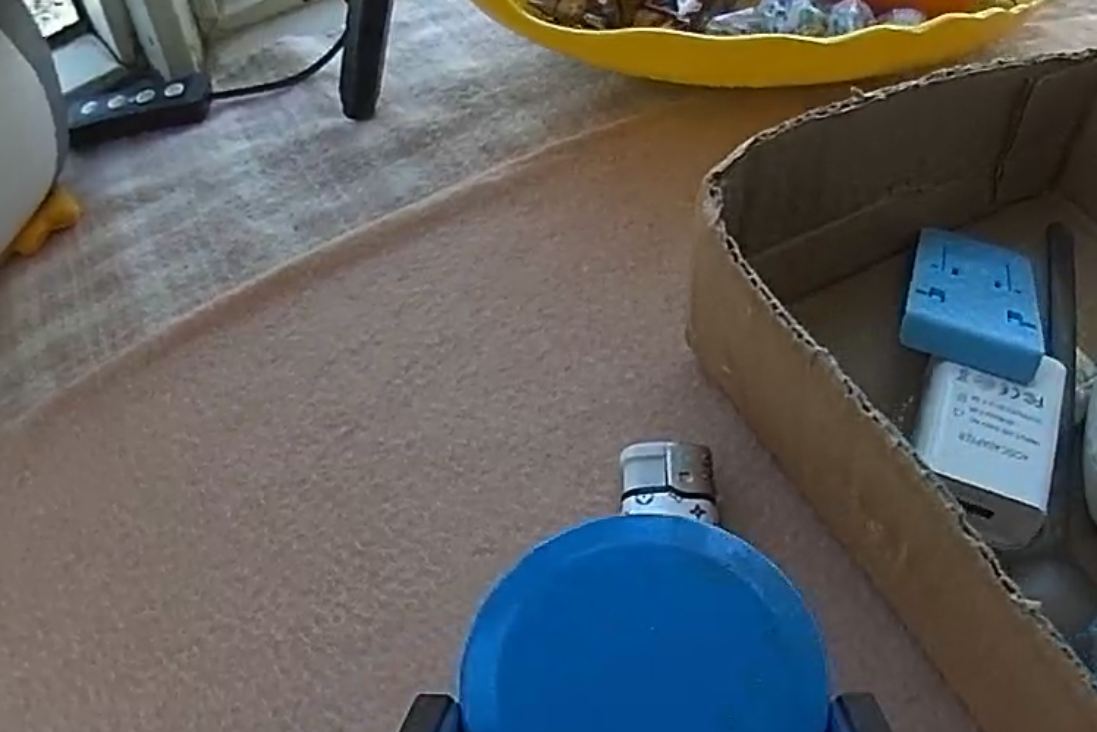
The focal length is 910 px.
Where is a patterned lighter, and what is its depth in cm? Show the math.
Position in the image: (665, 480)
Endpoints: (621, 483), (713, 483)
Apparent span = 713 - 621 = 92 px
Actual span: about 2.2 cm
Depth = focal length * actual span / apparent span = 910 * 2.2 / 92 = 21.8 cm
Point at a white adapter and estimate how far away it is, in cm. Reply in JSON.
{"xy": [990, 448], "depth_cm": 19.9}
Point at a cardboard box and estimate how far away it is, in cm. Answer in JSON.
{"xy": [819, 374], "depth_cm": 17.3}
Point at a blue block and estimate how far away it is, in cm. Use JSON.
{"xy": [973, 301], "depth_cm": 22.0}
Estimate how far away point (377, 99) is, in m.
0.319
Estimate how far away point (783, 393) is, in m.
0.195
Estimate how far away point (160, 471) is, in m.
0.229
